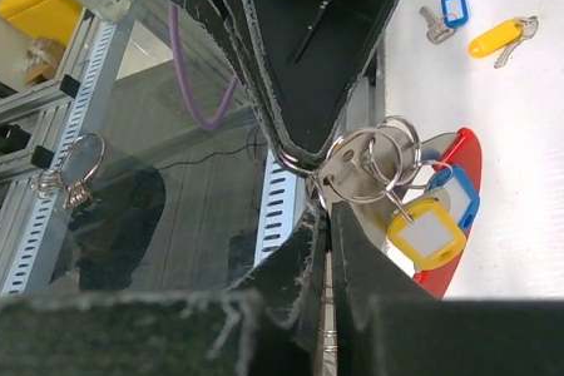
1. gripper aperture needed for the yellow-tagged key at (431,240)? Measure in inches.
Roughly 0.8 inches.
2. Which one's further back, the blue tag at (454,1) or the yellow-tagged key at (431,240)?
I think the blue tag.
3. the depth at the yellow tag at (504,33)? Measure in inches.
Its depth is about 16.4 inches.
